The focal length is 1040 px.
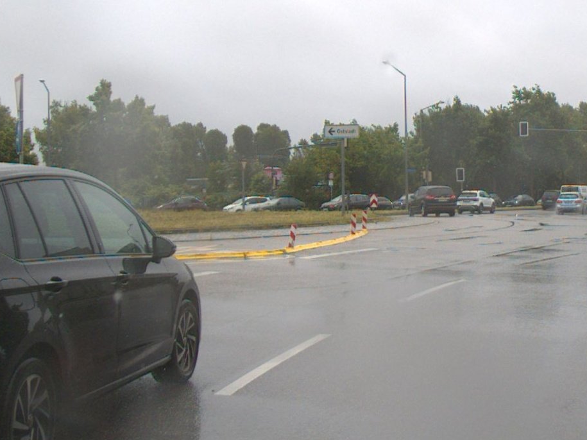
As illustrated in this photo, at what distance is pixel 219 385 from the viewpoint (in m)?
8.00

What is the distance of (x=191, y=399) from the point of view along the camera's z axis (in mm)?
7529

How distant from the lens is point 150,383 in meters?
7.38

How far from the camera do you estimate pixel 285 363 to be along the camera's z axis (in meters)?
8.87

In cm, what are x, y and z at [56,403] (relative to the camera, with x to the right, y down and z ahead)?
(-102, 76, 468)

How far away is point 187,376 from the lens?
8.11 metres

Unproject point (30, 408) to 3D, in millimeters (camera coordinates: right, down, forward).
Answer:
(-1131, 776, 4697)

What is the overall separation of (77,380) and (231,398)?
107 inches

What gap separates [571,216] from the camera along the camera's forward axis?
214 ft

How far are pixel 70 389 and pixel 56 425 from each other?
215 millimetres

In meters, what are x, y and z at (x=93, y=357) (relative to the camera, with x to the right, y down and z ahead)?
(-0.88, 0.58, 4.77)

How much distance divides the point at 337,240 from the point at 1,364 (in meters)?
19.6

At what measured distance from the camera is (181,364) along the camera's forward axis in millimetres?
7725

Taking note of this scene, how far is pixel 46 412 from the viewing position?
4.69m

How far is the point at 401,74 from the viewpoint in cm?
3649
